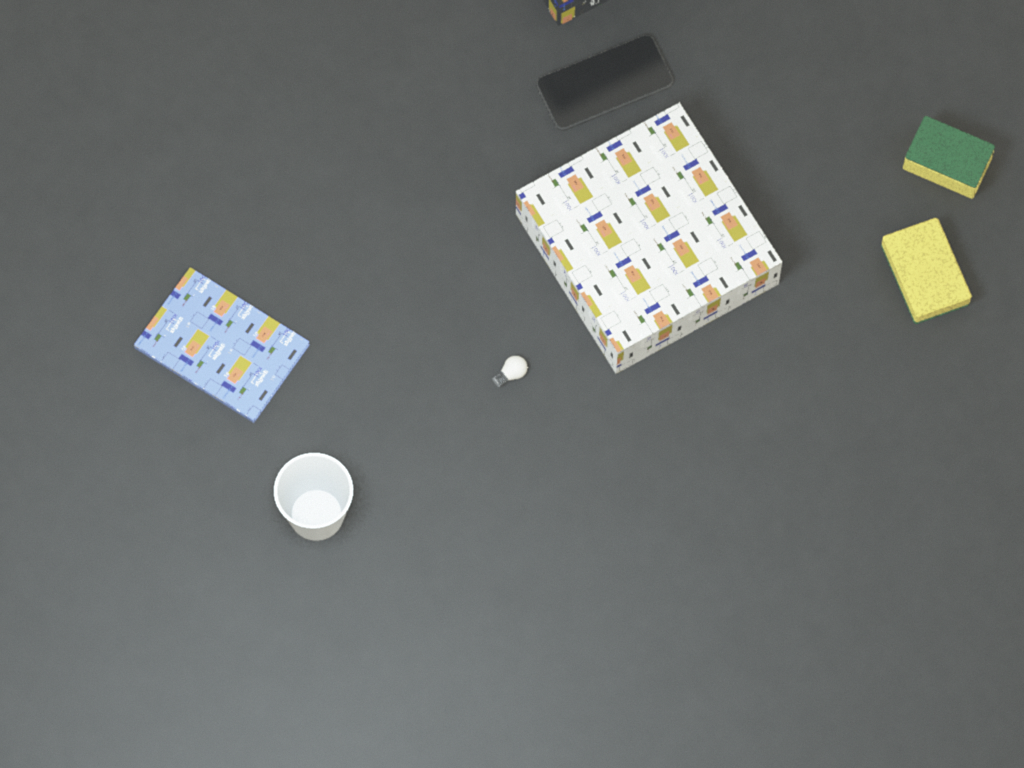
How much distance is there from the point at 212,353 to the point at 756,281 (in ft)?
2.140

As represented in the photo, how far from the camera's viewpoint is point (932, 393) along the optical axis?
5368 millimetres

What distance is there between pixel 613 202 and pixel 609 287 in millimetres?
108

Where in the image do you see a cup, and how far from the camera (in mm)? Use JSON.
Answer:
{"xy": [314, 495], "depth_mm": 5319}

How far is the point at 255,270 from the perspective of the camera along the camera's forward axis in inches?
213.28

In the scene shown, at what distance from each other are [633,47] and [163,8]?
578 millimetres

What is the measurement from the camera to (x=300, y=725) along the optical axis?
5231 mm

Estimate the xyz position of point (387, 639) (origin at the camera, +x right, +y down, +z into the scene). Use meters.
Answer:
(-0.145, 0.298, 5.265)

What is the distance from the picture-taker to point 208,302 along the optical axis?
17.690ft

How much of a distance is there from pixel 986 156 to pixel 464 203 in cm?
63.1

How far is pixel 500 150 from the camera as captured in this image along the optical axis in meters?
5.470

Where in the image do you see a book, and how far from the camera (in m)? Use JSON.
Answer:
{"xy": [221, 345], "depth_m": 5.374}

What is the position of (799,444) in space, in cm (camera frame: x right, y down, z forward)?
(34.1, 7.2, 534.6)

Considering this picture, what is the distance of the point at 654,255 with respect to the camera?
534.3 centimetres

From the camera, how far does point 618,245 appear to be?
210.51 inches

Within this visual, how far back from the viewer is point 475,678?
5.250 m
